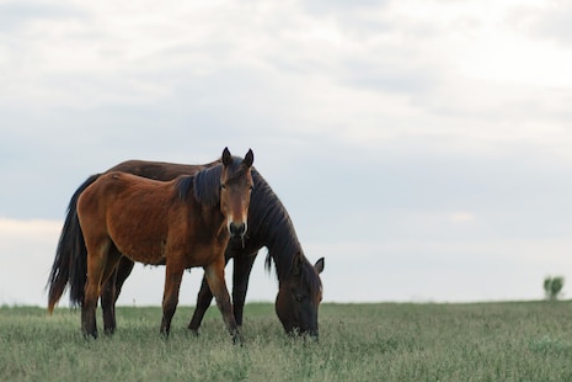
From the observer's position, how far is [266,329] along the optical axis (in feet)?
45.2

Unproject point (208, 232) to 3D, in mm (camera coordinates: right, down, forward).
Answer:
(-944, 502, 11020)

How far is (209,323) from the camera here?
15.4 meters

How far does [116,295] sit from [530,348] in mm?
6110

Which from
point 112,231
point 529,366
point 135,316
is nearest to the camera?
point 529,366

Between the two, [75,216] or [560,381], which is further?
[75,216]

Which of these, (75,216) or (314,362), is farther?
(75,216)

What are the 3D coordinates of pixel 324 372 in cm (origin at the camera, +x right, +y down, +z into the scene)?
(36, 173, 865)

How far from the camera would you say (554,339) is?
12.9m

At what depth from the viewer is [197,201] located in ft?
36.4

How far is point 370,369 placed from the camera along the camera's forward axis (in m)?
9.05

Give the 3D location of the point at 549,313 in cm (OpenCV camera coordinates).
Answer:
(575, 267, 1998)

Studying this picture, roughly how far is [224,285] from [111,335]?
6.71 ft

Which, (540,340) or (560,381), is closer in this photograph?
(560,381)

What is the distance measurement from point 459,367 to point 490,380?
44cm

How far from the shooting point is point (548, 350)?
11.8 meters

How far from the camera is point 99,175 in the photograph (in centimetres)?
1395

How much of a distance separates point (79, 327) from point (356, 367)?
23.1 feet

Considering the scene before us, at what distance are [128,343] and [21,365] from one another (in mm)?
2259

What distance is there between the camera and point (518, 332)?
14.7 meters

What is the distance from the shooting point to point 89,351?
9690mm

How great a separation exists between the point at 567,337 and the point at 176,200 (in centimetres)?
675

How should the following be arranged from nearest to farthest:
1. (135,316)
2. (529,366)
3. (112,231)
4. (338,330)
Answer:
(529,366) < (112,231) < (338,330) < (135,316)
